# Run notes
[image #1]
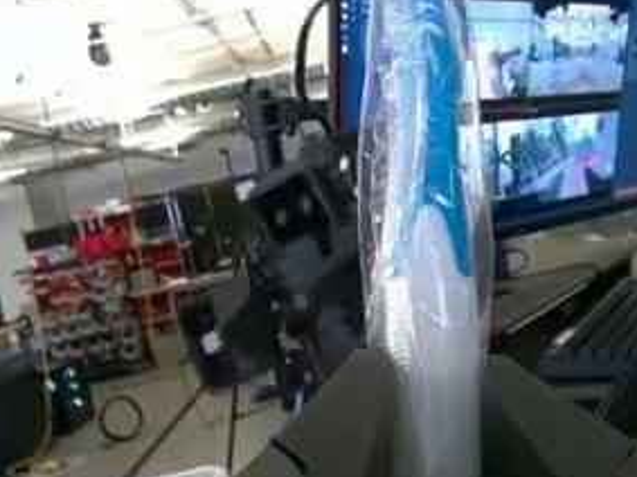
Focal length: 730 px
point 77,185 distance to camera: 5.40m
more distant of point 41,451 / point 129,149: point 129,149
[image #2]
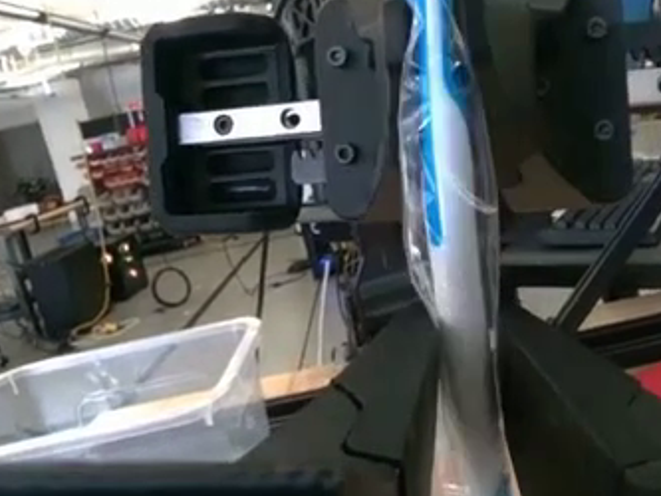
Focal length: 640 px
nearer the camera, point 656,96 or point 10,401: point 656,96
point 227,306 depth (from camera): 4.09m
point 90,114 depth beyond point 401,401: 5.23m
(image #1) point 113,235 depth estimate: 5.34m
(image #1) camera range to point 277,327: 0.41m
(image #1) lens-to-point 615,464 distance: 0.07m
